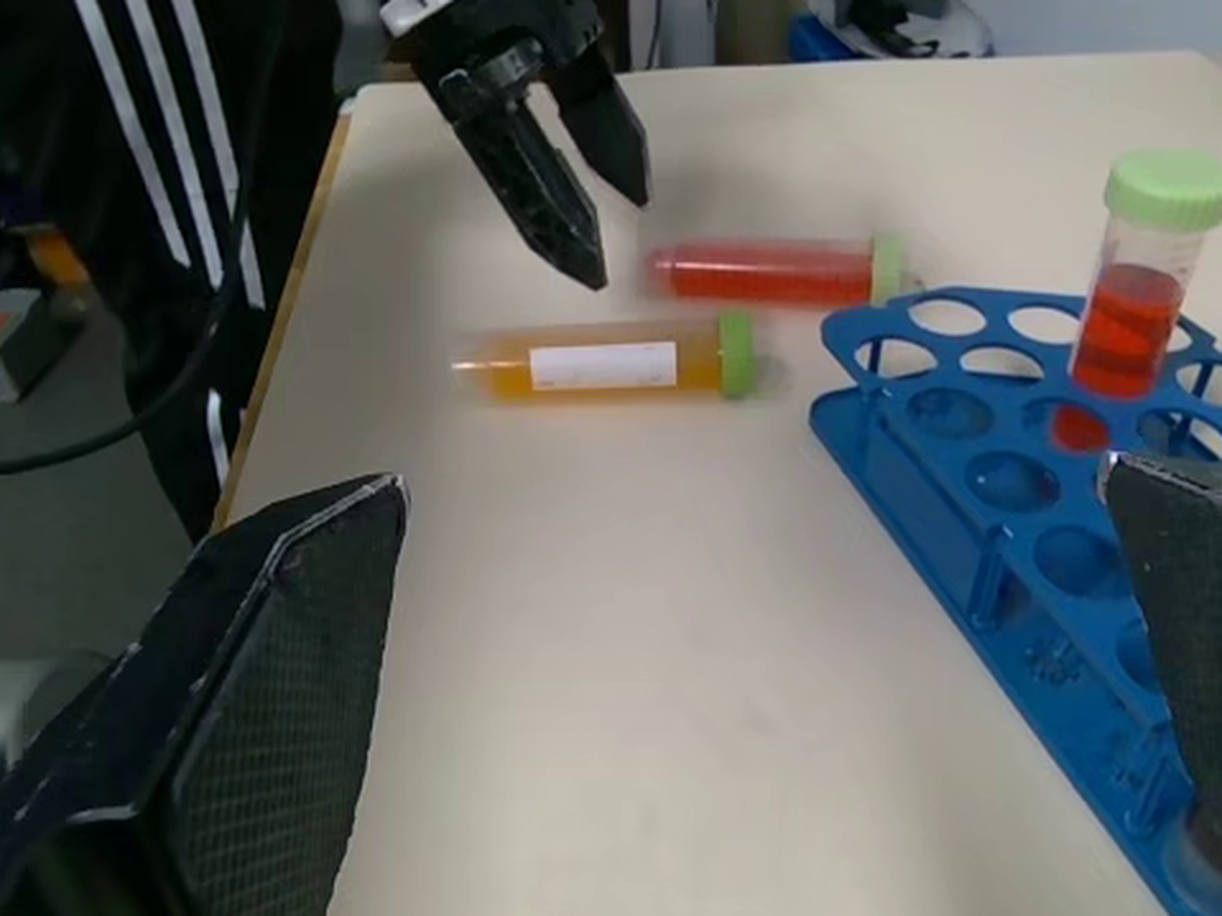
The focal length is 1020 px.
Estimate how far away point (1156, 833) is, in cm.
24.9
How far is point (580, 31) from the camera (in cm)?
35.1
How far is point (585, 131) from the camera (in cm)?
40.3
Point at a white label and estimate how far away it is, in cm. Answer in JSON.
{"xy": [590, 368], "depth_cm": 38.6}
